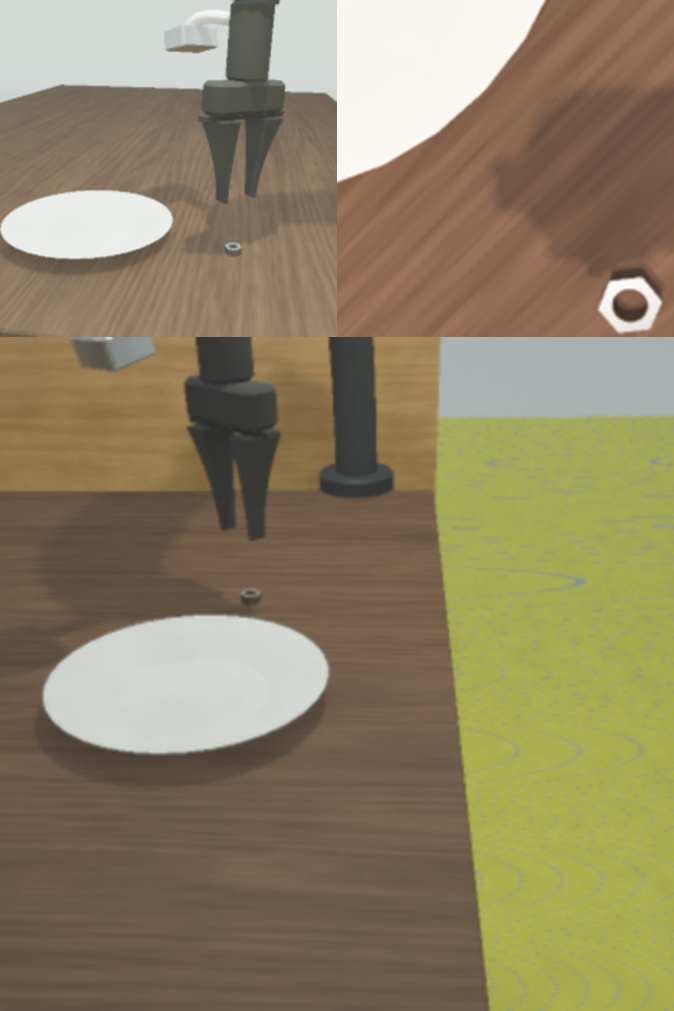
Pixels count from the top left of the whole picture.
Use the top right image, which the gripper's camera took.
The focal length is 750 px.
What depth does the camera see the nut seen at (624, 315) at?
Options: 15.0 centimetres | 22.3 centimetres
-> 22.3 centimetres
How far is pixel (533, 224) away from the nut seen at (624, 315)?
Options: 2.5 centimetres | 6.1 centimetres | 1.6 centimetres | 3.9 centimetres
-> 3.9 centimetres
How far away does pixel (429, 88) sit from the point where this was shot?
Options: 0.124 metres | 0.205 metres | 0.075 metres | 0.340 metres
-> 0.205 metres
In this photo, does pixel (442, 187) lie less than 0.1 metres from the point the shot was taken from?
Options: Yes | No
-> No
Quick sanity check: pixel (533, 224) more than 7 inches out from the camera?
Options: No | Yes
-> Yes
